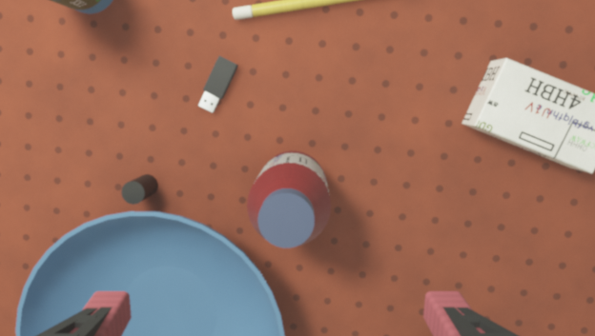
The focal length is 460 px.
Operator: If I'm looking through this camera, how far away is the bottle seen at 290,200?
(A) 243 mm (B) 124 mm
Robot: (A) 243 mm
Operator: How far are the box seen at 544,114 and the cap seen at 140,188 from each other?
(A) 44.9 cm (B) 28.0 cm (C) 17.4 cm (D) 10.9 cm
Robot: (B) 28.0 cm
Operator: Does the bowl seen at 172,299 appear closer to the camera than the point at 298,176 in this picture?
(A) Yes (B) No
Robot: (B) No
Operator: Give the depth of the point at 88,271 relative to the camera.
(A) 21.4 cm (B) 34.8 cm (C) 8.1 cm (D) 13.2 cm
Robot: (B) 34.8 cm
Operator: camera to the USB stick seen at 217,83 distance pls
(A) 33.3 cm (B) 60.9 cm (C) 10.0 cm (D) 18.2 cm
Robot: (A) 33.3 cm
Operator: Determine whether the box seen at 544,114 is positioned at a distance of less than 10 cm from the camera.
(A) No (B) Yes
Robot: (A) No
